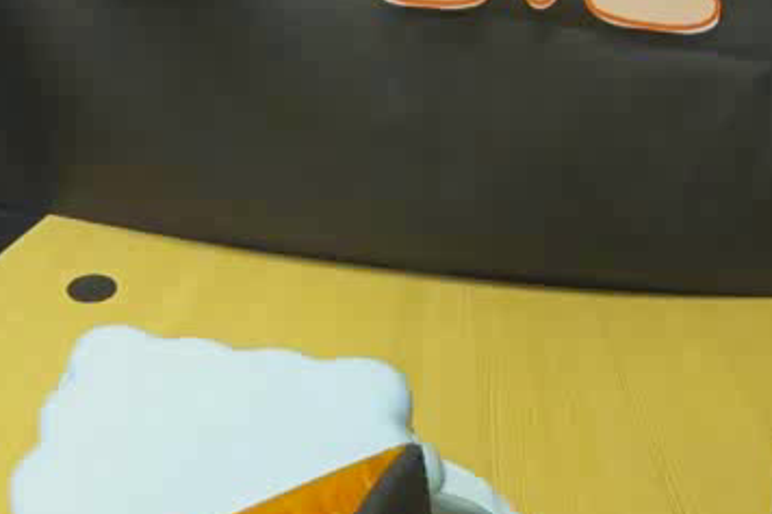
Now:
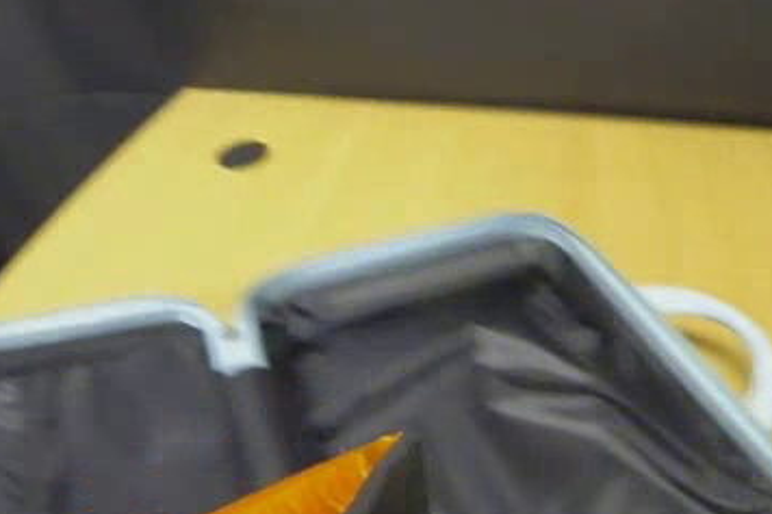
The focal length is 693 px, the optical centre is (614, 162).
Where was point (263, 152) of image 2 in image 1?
[110, 287]
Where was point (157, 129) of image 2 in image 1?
[16, 253]
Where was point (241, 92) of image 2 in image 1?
[96, 224]
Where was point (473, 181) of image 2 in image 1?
[308, 328]
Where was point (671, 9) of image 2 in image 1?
[497, 172]
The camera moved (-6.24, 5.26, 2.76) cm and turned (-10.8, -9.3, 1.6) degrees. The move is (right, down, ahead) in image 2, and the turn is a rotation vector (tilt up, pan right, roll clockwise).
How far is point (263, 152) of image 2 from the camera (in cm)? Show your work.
Same point in image 1: (110, 287)
Lens distortion: too large to triangulate
Depth: about 60.4 cm
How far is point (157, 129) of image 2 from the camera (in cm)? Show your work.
Same point in image 1: (16, 253)
Lens distortion: too large to triangulate
Depth: about 61.3 cm
